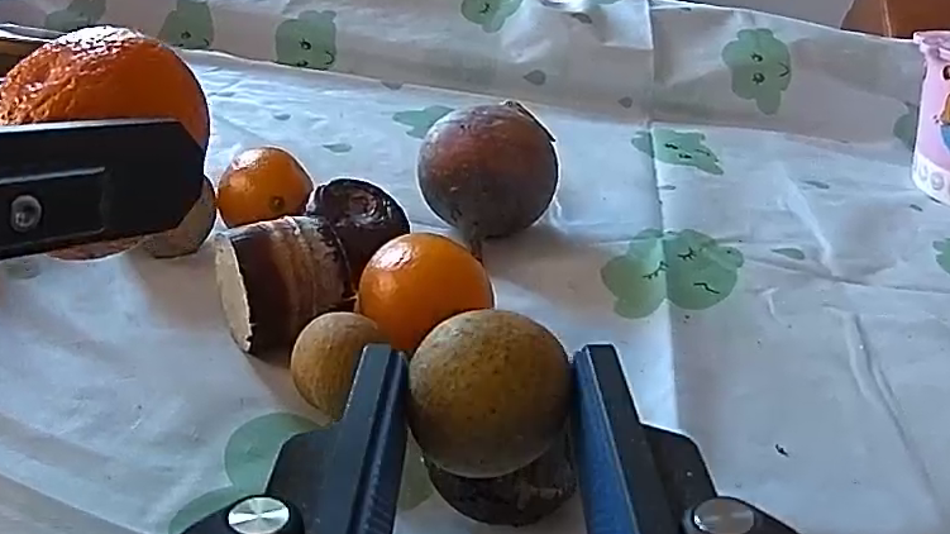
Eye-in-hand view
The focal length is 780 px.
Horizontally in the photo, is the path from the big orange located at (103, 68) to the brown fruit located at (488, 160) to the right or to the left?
Right
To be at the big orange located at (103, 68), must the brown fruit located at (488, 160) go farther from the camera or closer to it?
Closer
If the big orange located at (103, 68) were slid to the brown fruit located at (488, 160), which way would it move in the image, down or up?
Down
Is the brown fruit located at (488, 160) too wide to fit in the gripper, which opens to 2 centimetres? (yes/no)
Yes
